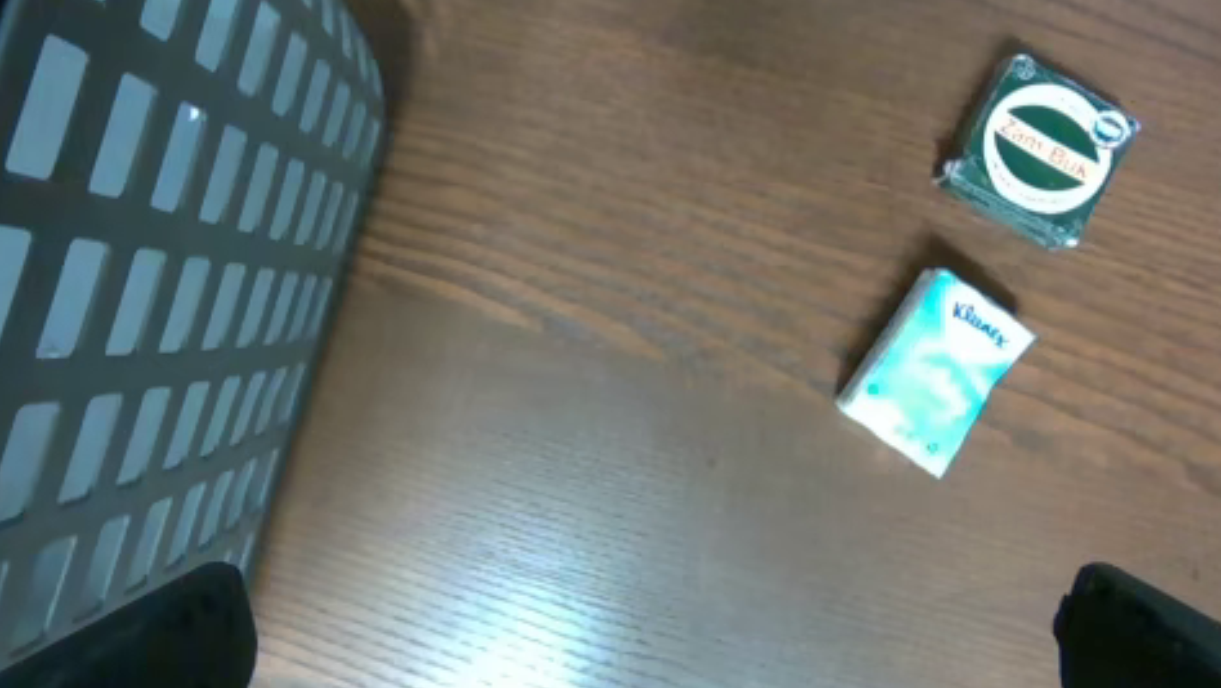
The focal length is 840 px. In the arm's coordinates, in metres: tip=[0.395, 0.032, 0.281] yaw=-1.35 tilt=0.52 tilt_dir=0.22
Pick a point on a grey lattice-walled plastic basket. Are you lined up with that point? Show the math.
Grey lattice-walled plastic basket: pixel (83, 238)
Spot straight below the gripper: (646, 434)
Gap right in the image ≈ -0.120 m
Gap up in the image ≈ 0.056 m
Image right, in the arm's axes = (cos(yaw), sin(yaw)) = (cos(-1.35), sin(-1.35)) = (0.219, -0.976)
Image up, in the arm's axes = (-sin(yaw), cos(yaw)) = (0.976, 0.219)
Move = gap right × image right + gap up × image up = -0.120 × (0.219, -0.976) + 0.056 × (0.976, 0.219) = (0.028, 0.129) m
Goal = tip + move = (0.395, 0.032) + (0.028, 0.129) = (0.423, 0.161) m
Distance to move = √(0.028² + 0.129²) = 0.132 m
Lined up (within 0.02 m)? 0.132 ≥ 0.02, so no
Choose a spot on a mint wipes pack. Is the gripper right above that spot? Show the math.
Mint wipes pack: pixel (954, 341)
Spot straight below the gripper: (646, 434)
Gap right in the image ≈ 0.128 m
Gap up in the image ≈ 0.042 m
Image right, in the arm's axes = (cos(yaw), sin(yaw)) = (cos(-1.35), sin(-1.35)) = (0.219, -0.976)
Image up, in the arm's axes = (-sin(yaw), cos(yaw)) = (0.976, 0.219)
Move = gap right × image right + gap up × image up = 0.128 × (0.219, -0.976) + 0.042 × (0.976, 0.219) = (0.069, -0.116) m
Goal = tip + move = (0.395, 0.032) + (0.069, -0.116) = (0.464, -0.084) m
Distance to move = √(0.069² + (-0.116)²) = 0.135 m
Lined up (within 0.02 m)? 0.135 ≥ 0.02, so no
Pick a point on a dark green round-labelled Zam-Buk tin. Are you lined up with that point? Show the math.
Dark green round-labelled Zam-Buk tin: pixel (1049, 135)
Spot straight below the gripper: (646, 434)
Gap right in the image ≈ 0.173 m
Gap up in the image ≈ 0.130 m
Image right, in the arm's axes = (cos(yaw), sin(yaw)) = (cos(-1.35), sin(-1.35)) = (0.219, -0.976)
Image up, in the arm's axes = (-sin(yaw), cos(yaw)) = (0.976, 0.219)
Move = gap right × image right + gap up × image up = 0.173 × (0.219, -0.976) + 0.130 × (0.976, 0.219) = (0.165, -0.140) m
Goal = tip + move = (0.395, 0.032) + (0.165, -0.140) = (0.560, -0.108) m
Distance to move = √(0.165² + (-0.140)²) = 0.216 m
Lined up (within 0.02 m)? 0.216 ≥ 0.02, so no
